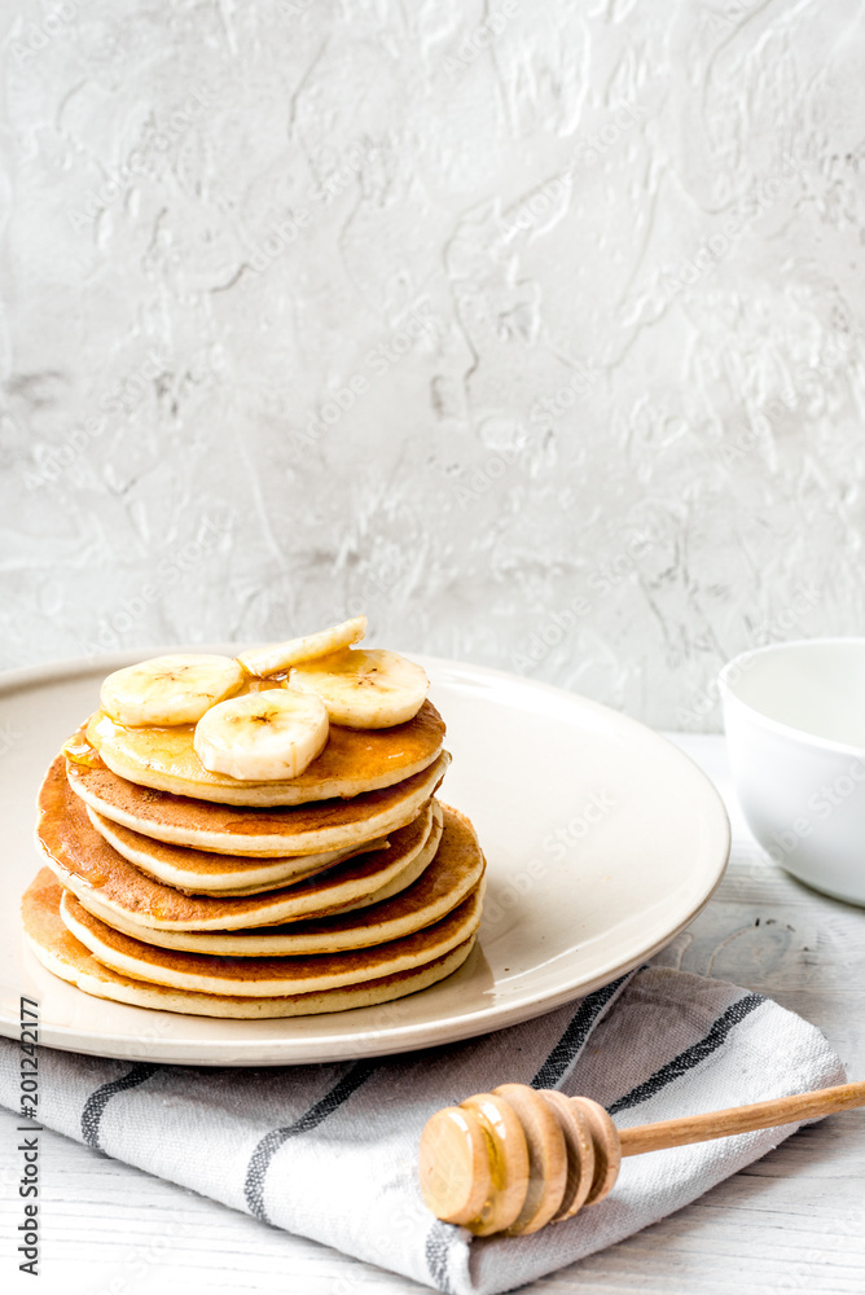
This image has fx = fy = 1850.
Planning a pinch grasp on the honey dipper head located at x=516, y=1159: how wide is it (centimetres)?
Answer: 3.0 centimetres
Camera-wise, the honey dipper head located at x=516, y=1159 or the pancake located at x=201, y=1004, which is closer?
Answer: the honey dipper head
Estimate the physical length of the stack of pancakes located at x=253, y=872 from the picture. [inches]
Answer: 4.1 inches
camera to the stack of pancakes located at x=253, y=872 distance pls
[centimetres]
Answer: 42.0 centimetres
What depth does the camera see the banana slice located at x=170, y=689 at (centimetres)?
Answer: 45.2 centimetres
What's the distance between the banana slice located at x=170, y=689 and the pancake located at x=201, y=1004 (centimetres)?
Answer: 7.7 centimetres
